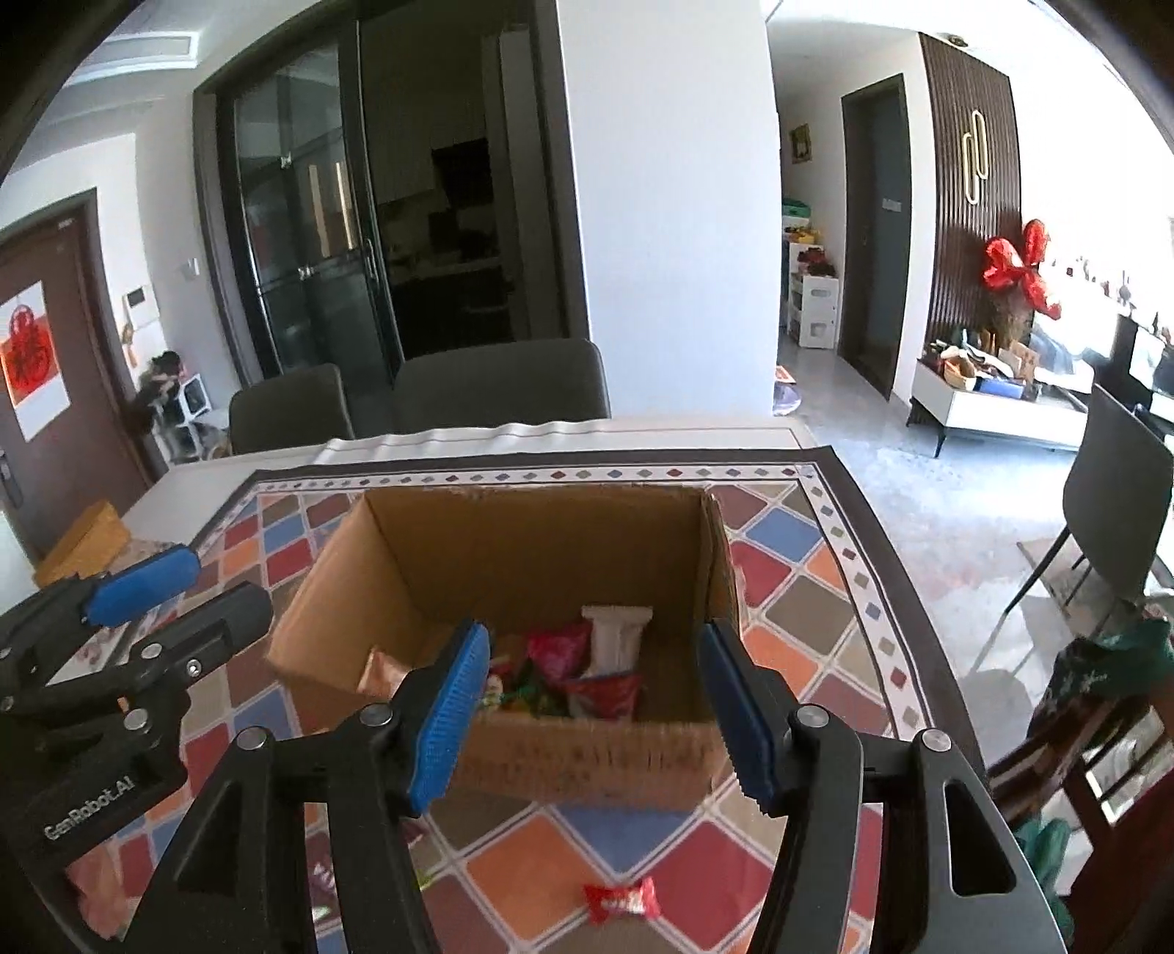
The width of the red pouch at 556,650 is 4cm.
From the cardboard box at 417,561 to the red pouch at 556,650 it is 12cm.
